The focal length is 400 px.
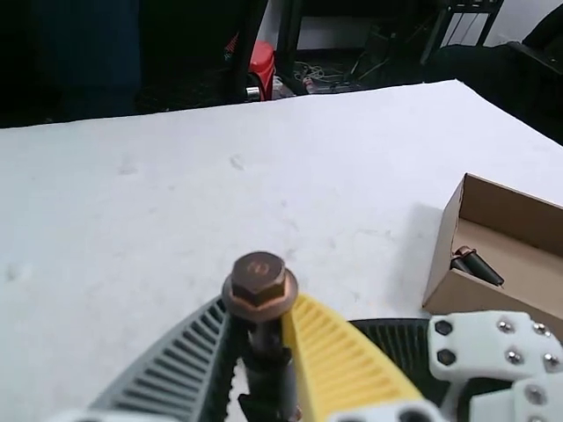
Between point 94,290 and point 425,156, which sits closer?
point 94,290

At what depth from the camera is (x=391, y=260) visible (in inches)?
17.12

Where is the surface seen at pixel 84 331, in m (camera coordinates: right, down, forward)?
(-0.167, 0.101, 0.337)

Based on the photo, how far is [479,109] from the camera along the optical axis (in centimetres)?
73.4

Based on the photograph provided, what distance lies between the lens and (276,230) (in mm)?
449

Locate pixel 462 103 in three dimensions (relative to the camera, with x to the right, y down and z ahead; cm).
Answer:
(33.6, -20.6, 74.7)

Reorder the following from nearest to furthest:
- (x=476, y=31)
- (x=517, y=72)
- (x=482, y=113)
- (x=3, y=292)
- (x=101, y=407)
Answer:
(x=101, y=407) → (x=3, y=292) → (x=482, y=113) → (x=517, y=72) → (x=476, y=31)

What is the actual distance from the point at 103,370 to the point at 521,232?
473 millimetres

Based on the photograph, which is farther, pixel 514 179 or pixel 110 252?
pixel 514 179

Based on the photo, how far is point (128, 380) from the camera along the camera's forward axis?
0.084 meters

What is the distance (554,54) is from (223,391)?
182.9 centimetres

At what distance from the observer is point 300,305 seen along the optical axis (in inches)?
4.40

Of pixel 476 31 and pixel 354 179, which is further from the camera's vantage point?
pixel 476 31

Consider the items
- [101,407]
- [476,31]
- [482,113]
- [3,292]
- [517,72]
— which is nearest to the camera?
[101,407]

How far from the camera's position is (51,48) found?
0.600 m

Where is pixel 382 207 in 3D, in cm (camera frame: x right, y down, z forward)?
(12.5, -0.6, 49.7)

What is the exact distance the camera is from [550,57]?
1466 mm

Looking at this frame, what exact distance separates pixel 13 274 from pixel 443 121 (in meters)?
0.647

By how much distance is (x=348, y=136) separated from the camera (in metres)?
0.610

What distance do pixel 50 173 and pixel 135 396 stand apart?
47.1cm

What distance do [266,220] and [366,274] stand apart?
12.7 centimetres

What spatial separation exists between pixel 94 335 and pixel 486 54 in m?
1.743

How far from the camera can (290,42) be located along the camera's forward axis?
2.243 m
